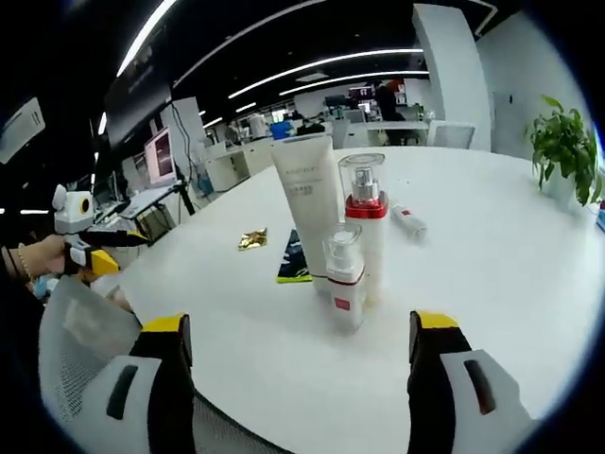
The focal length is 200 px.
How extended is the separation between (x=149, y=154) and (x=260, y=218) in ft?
2.460

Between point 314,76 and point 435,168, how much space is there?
5615mm

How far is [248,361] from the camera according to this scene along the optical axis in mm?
186

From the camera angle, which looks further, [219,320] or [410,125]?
[410,125]

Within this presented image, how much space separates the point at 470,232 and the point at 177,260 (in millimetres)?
634

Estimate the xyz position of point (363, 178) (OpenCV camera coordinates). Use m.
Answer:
(0.053, -0.041, 0.158)

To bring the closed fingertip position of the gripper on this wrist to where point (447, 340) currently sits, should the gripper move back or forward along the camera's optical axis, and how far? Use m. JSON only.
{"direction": "back", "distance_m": 0.068}

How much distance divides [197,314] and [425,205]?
488mm

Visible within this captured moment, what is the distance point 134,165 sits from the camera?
11.225 feet

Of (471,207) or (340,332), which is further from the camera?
(471,207)

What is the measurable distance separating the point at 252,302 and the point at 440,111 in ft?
9.909

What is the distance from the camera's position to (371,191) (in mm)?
160

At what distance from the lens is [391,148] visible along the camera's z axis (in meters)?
0.910

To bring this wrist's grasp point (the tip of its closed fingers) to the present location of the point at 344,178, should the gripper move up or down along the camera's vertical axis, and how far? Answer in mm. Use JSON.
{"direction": "up", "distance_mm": 99}

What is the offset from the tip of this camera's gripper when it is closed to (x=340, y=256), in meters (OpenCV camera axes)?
(0.020, -0.033, 0.022)

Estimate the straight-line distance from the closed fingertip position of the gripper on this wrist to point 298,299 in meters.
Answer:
0.136

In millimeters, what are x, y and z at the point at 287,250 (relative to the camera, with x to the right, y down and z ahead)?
(-21, 41, 359)

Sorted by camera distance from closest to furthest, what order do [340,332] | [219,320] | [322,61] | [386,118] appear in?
[340,332] → [219,320] → [386,118] → [322,61]

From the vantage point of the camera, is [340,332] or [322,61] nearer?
[340,332]

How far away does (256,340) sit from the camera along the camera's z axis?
21.1cm

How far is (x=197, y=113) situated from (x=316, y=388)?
216.74 inches

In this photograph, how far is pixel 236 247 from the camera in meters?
0.412

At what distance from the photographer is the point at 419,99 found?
13.575ft

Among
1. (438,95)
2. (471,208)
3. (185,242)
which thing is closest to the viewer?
(471,208)

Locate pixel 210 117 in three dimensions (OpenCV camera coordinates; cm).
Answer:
(-258.6, -317.8, 475.8)

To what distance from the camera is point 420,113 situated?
2.910 meters

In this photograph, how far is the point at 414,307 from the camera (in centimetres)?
19.6
